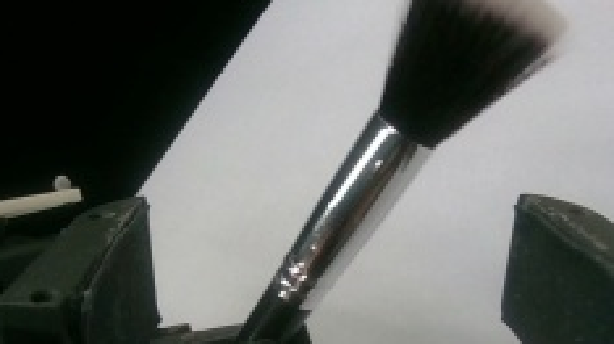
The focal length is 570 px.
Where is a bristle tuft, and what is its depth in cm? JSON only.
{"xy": [481, 27], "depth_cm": 9.6}
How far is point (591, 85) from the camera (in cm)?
24.1
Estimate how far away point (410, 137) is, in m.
0.109
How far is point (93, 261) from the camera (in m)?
0.079
